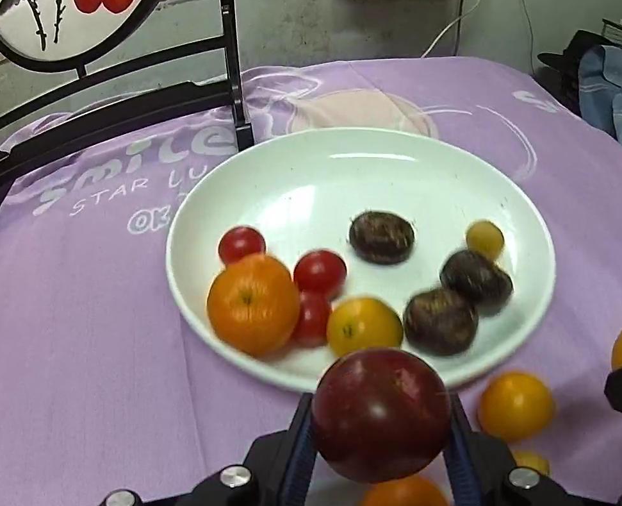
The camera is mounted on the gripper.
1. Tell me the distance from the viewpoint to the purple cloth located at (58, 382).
The purple cloth located at (58, 382) sits about 20.9 cm away.
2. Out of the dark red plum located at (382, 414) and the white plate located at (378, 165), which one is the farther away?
It's the white plate.
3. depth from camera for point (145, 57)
Depth: 36.3 cm.
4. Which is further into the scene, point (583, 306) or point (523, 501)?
Farther: point (583, 306)
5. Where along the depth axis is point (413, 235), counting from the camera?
Roughly 25.4 cm.
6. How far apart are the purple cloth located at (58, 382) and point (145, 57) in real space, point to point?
It comes to 32.8 cm.
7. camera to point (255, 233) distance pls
Roughly 25.1 cm.
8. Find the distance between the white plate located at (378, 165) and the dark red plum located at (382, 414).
It's about 27.5 cm.
